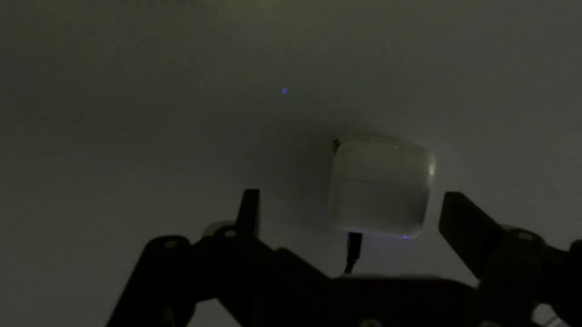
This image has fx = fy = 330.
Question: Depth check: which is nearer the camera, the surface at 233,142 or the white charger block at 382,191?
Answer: The white charger block at 382,191

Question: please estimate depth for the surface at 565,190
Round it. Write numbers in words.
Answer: Nineteen centimetres

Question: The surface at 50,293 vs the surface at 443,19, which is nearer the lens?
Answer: The surface at 443,19

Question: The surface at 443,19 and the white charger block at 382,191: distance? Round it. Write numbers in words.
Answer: Nine centimetres

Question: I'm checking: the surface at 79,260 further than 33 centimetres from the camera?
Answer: Nope

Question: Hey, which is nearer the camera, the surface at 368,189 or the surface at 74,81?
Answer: The surface at 368,189

